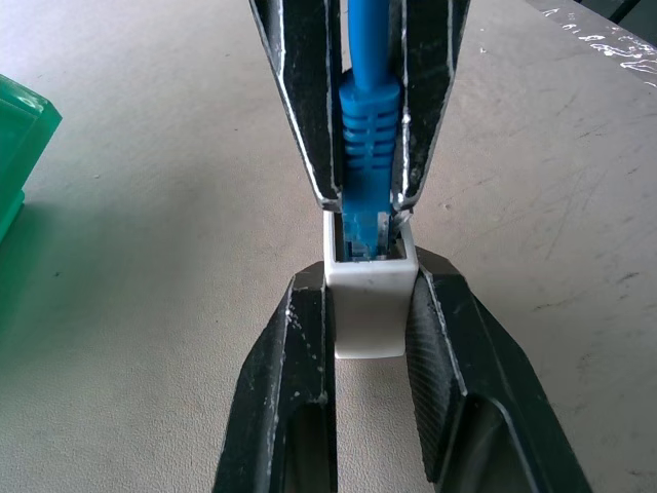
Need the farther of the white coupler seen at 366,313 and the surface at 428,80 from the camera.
The white coupler seen at 366,313.
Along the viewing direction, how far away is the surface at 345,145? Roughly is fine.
6 centimeters.
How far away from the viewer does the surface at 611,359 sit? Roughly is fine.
9 centimeters.
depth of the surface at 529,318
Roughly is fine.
10 centimeters.
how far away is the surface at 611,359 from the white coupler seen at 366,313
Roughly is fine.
6 centimeters.
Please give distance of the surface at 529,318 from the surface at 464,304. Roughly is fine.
4 centimeters.
